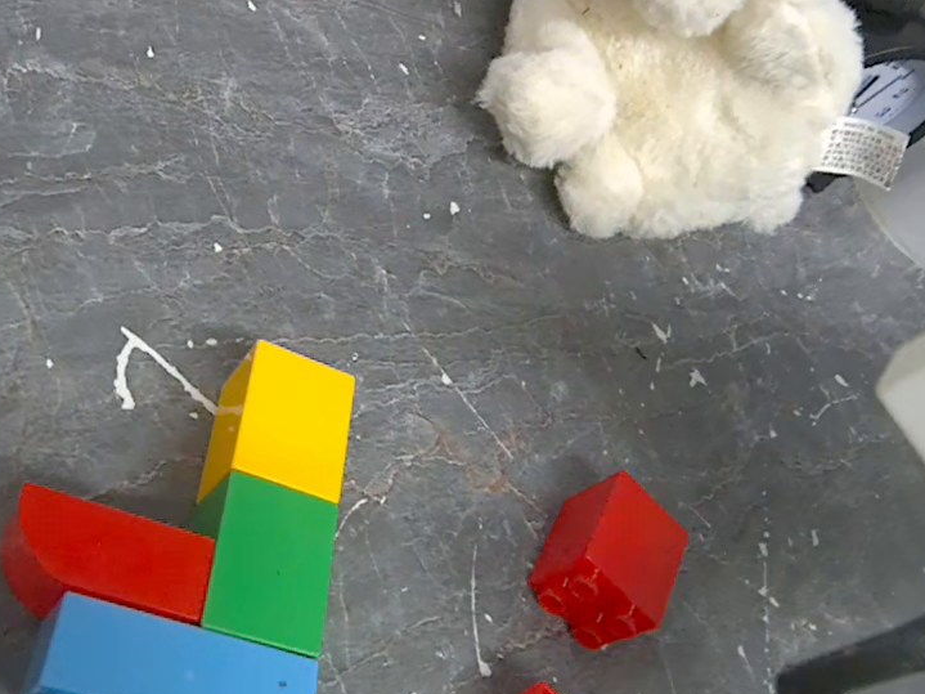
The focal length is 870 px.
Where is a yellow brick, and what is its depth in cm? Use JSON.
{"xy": [286, 398], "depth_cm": 24.2}
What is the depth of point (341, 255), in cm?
31.9
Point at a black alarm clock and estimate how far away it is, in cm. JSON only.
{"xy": [920, 39], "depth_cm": 43.0}
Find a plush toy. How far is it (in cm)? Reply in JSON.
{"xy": [672, 83], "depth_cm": 36.5}
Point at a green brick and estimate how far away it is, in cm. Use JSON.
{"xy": [269, 527], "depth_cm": 22.3}
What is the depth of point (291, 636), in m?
0.213
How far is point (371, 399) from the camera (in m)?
0.296
